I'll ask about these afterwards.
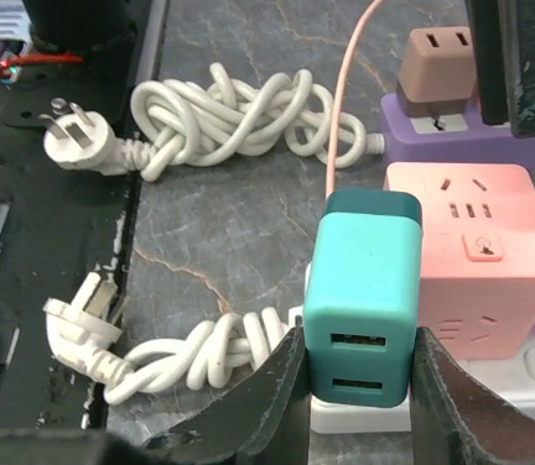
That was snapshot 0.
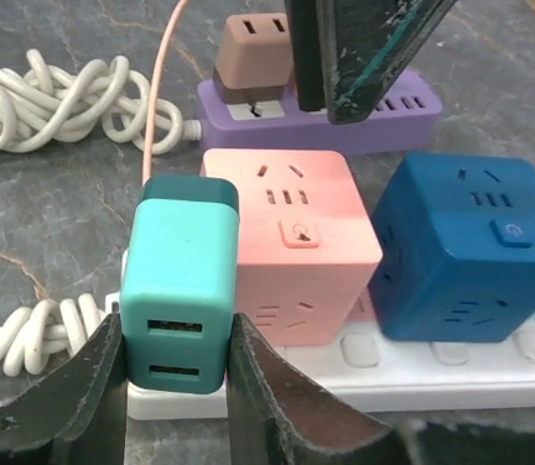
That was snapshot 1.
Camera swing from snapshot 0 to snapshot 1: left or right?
Right.
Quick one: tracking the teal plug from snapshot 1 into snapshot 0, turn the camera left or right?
Right.
